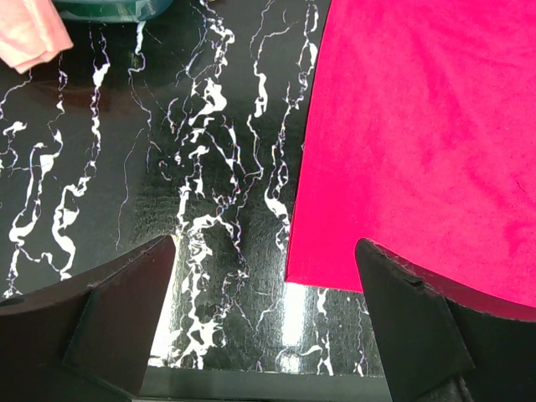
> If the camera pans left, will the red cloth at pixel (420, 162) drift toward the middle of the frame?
no
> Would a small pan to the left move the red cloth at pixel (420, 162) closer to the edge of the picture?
yes
